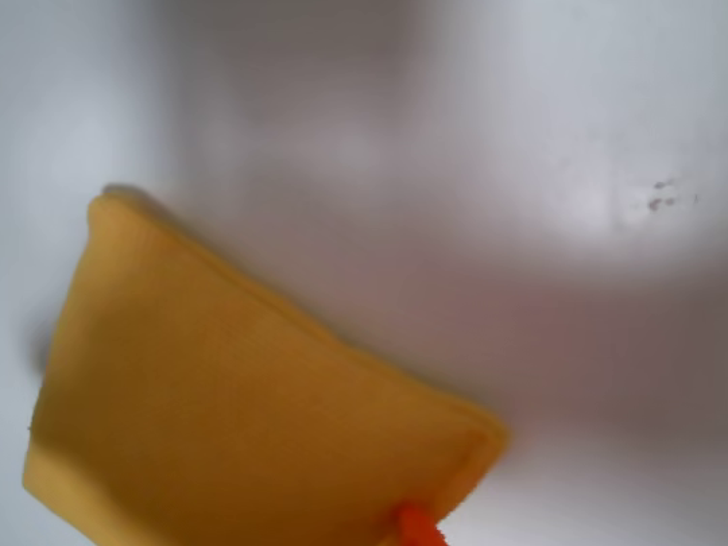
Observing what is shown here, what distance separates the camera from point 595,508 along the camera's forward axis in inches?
4.84

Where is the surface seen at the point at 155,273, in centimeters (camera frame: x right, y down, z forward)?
(-5.1, 0.0, 11.6)

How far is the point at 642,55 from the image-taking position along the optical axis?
8.5 centimetres

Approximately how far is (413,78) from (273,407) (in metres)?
0.084

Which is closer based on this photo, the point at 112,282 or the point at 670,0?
the point at 670,0

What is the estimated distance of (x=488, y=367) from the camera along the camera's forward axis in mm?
113

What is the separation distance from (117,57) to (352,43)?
50 millimetres

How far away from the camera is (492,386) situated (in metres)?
0.114

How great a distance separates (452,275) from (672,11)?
0.204ft

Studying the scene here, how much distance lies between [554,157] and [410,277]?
0.039 m

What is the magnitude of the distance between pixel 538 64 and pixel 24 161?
116 mm

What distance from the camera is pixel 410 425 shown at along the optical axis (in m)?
0.118

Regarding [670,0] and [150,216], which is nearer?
[670,0]

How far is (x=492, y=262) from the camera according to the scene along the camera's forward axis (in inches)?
4.07

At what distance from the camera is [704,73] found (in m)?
0.085

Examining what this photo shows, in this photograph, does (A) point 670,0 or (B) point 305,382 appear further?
(B) point 305,382

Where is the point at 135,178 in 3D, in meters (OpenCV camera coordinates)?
(-0.053, -0.022, 0.109)

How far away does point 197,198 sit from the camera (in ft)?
0.357

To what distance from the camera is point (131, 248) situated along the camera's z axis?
0.115 m

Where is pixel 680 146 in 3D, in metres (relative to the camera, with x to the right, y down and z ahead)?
(0.060, -0.024, 0.090)

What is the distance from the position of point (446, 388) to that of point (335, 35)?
0.083 meters
